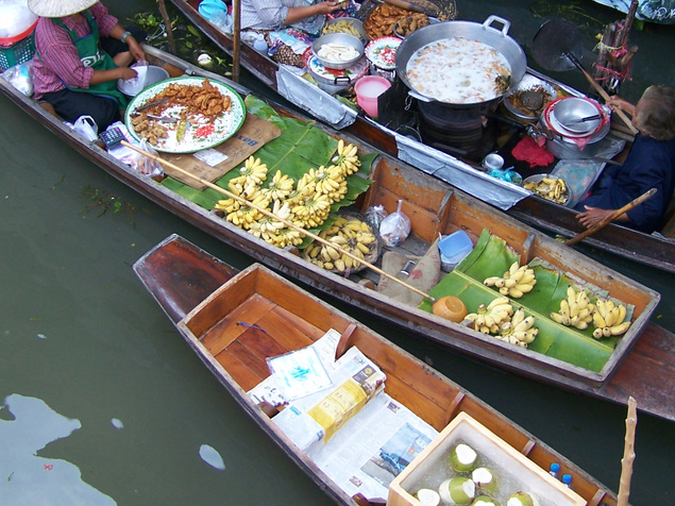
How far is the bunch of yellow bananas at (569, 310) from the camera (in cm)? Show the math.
Edge pixels: (585, 290), (563, 324)
Actual size ≈ 23.6 cm
Apparent size = √((585 − 563)² + (324 − 290)²) = 40 px
Focal length ≈ 920 px
Depth = focal length × actual size / apparent size = 920 × 23.6 / 40 = 542.8 cm
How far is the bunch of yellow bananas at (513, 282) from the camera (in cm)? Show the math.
Edge pixels: (489, 288), (528, 266)
Actual size ≈ 26.8 cm
Apparent size = √((528 − 489)² + (288 − 266)²) = 45 px
Depth = focal length × actual size / apparent size = 920 × 26.8 / 45 = 547.9 cm
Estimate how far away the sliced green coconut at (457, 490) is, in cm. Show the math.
Edge pixels: (438, 490), (475, 490)
Actual size ≈ 18.3 cm
Apparent size = 475 − 438 = 37 px
Depth = focal length × actual size / apparent size = 920 × 18.3 / 37 = 455.0 cm
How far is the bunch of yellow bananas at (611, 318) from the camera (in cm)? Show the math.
Edge pixels: (598, 297), (598, 339)
Actual size ≈ 23.7 cm
Apparent size = 339 − 297 = 42 px
Depth = focal length × actual size / apparent size = 920 × 23.7 / 42 = 519.1 cm
